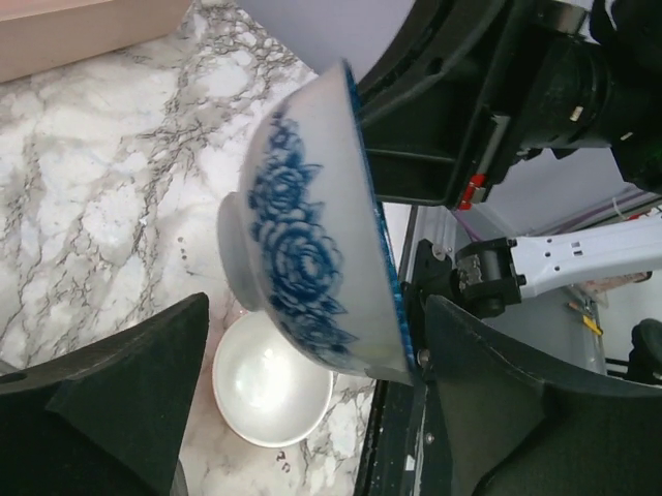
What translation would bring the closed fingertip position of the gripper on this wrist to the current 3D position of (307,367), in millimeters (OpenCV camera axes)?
(-21, 99, 268)

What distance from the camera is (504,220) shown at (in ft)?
2.676

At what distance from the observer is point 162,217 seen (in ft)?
1.305

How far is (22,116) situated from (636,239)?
0.606 metres

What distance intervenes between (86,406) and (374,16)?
2.099ft

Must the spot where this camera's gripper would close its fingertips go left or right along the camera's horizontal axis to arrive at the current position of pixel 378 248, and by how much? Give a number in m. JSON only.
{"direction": "right", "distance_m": 0.017}

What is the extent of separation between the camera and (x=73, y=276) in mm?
333

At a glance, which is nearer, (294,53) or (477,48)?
(477,48)

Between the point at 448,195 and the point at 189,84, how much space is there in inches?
15.58

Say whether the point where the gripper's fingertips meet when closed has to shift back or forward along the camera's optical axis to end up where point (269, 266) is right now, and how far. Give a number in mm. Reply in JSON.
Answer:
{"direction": "back", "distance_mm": 35}

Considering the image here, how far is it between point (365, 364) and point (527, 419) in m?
0.056

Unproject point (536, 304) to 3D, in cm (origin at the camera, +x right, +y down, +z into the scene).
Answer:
(39.2, 10.0, 78.4)

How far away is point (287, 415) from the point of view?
0.381m

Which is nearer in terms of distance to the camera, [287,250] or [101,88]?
[287,250]

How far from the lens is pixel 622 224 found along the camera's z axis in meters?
0.435

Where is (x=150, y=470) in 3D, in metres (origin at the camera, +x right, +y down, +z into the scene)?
(-0.045, 0.053, 0.098)

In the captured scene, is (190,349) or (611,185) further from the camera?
(611,185)

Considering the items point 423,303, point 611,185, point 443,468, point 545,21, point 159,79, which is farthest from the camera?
point 611,185

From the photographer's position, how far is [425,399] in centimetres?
51.8

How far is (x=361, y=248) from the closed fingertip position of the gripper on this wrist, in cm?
5.4

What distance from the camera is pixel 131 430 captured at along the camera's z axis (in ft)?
0.294

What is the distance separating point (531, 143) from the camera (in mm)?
206

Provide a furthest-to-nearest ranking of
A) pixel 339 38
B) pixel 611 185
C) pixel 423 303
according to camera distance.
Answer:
pixel 611 185 > pixel 339 38 > pixel 423 303

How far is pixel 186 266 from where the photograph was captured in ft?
1.295

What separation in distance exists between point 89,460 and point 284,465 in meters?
0.348

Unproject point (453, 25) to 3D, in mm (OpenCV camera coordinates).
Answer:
(48, -93, 164)

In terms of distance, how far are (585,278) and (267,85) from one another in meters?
0.468
